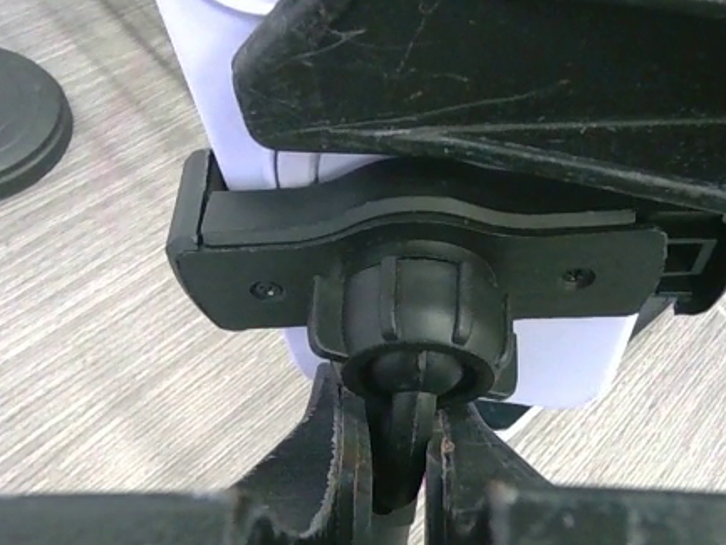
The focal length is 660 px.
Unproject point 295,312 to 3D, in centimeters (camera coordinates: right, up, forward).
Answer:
(-1.2, -0.7, 12.1)

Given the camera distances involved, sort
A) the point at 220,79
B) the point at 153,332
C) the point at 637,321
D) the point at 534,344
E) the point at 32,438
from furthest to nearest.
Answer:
the point at 637,321 > the point at 153,332 > the point at 32,438 > the point at 534,344 > the point at 220,79

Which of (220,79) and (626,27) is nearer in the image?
(626,27)

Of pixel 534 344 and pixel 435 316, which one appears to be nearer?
pixel 435 316

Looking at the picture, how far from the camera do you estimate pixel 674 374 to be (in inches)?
13.36

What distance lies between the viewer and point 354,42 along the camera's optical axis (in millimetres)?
75

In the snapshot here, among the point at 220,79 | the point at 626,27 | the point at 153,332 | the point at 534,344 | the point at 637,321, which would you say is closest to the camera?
the point at 626,27

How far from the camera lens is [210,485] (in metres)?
0.284

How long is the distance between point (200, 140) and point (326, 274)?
1.004 feet

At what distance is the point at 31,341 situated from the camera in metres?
0.313

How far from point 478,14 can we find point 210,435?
26.0cm

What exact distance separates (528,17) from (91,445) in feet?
0.905

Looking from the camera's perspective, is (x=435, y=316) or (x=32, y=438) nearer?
(x=435, y=316)

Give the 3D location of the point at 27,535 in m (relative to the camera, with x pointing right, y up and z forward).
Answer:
(-0.017, -0.013, 0.033)

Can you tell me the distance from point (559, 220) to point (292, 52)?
0.047 meters

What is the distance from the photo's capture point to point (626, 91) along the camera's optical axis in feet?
0.247

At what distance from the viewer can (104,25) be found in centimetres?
44.0

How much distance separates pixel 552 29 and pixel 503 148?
16mm

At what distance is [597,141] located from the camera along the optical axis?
0.259 ft

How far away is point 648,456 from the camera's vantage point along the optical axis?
12.24 inches

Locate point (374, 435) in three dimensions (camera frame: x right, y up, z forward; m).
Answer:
(0.002, -0.027, 0.108)

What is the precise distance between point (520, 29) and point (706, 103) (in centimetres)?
2.4

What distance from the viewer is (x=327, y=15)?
0.073m
